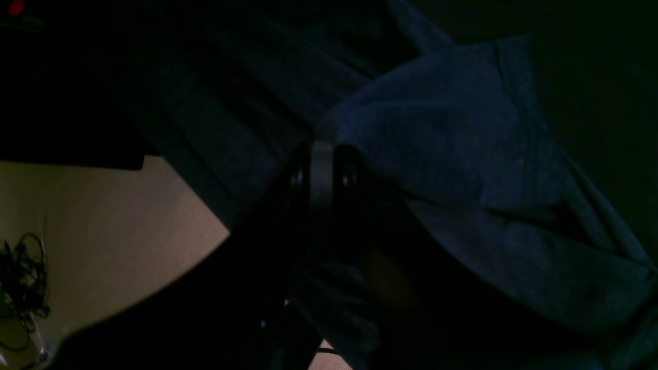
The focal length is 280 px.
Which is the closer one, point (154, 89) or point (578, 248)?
point (578, 248)

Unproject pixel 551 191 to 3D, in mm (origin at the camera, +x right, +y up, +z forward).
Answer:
(136, -4, 171)

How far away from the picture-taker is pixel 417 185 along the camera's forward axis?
0.181 m

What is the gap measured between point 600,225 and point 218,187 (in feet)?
0.851

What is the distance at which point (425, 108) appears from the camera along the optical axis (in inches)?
7.17

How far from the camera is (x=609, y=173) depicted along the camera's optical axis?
0.163m

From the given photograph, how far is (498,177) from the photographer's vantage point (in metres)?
0.175

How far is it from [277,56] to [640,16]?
0.221 metres

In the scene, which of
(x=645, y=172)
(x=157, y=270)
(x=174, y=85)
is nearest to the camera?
(x=645, y=172)

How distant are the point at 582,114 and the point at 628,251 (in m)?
0.084

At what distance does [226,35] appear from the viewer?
22.3 centimetres

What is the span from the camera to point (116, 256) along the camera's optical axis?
1.284 metres

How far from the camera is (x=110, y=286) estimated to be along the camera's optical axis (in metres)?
1.303

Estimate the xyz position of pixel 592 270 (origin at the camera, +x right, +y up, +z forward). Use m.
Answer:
(0.156, -0.050, 0.165)

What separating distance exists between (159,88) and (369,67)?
18.1cm

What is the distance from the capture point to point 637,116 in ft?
0.517

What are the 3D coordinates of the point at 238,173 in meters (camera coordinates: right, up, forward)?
(-0.073, 0.009, 0.223)

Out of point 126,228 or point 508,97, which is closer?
point 508,97

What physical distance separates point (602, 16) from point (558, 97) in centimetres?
5.0

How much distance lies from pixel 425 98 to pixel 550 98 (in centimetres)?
7.3

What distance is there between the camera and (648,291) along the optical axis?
159 millimetres

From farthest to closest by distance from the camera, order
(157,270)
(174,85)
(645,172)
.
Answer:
(157,270), (174,85), (645,172)
